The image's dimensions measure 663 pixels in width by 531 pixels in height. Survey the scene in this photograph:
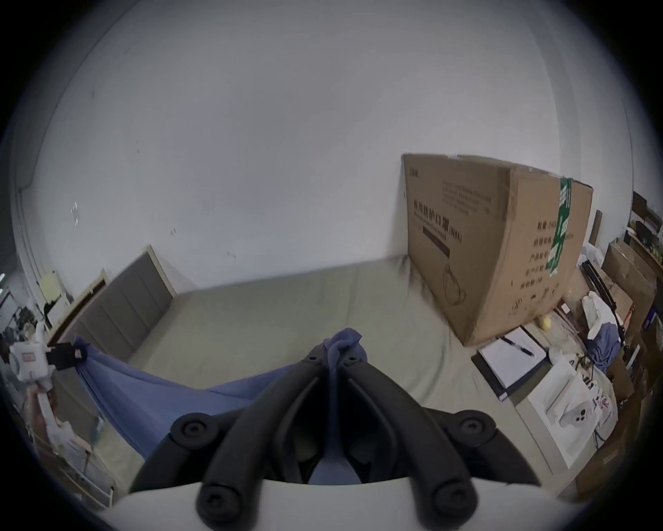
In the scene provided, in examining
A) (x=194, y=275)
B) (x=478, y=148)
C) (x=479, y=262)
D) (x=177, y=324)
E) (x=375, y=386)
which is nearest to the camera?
(x=375, y=386)

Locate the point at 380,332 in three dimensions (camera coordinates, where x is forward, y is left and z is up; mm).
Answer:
(605, -158, -216)

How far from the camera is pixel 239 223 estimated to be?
0.898 metres

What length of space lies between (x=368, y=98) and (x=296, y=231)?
70.2 cm

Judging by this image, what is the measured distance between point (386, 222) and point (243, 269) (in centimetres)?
79.6

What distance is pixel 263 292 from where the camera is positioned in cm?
92.4

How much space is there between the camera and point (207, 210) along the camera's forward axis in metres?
0.851

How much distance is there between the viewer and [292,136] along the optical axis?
709mm

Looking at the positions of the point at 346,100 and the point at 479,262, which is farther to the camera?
the point at 346,100

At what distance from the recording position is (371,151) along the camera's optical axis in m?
0.749

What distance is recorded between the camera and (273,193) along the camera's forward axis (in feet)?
2.737

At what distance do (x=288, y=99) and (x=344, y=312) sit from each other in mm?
902

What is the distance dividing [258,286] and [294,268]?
21.4 centimetres

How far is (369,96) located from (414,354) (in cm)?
97.6

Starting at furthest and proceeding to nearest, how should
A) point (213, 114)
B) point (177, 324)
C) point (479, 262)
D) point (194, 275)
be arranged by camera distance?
point (194, 275)
point (177, 324)
point (213, 114)
point (479, 262)

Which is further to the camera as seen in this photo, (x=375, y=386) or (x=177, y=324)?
(x=177, y=324)

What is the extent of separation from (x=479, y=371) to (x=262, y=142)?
1.134 meters

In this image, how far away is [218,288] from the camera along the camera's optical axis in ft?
3.396

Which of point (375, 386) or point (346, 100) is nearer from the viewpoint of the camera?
point (375, 386)

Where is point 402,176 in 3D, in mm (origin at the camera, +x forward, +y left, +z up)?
(806, -328, 408)

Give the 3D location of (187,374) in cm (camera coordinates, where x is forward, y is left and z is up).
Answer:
(52.6, 53.3, -40.3)

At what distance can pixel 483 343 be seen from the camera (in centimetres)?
45.5

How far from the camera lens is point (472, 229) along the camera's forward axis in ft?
1.314
